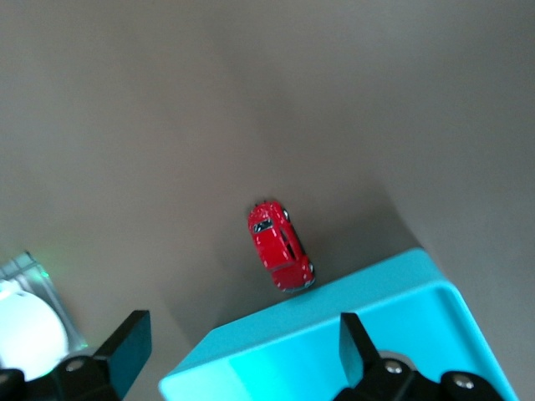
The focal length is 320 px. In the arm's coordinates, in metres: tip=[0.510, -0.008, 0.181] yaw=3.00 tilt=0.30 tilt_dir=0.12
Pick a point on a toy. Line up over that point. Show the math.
Toy: at (280, 246)
Going straight down, the gripper lands at: (306, 227)
Gap right in the image ≈ -0.022 m
Gap up in the image ≈ -0.015 m
Image right, in the arm's axes = (cos(yaw), sin(yaw)) = (cos(3.00), sin(3.00)) = (-0.990, 0.141)
Image up, in the arm's axes = (-sin(yaw), cos(yaw)) = (-0.141, -0.990)
Move = gap right × image right + gap up × image up = -0.022 × (-0.990, 0.141) + (-0.015) × (-0.141, -0.990) = (0.024, 0.012) m
Target = tip + move = (0.510, -0.008) + (0.024, 0.012) = (0.534, 0.004) m
Length of the move = √(0.024² + 0.012²) = 0.027 m
Already lined up (within 0.02 m)? 0.027 ≥ 0.02, so no
